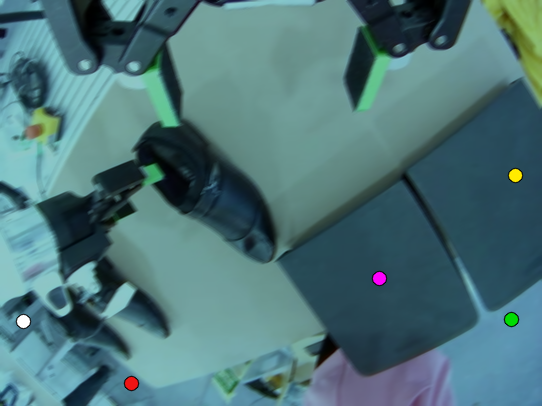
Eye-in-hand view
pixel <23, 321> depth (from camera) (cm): 142.4
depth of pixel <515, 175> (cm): 29.9
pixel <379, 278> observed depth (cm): 39.4
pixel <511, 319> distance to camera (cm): 137.7
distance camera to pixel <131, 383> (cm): 242.4
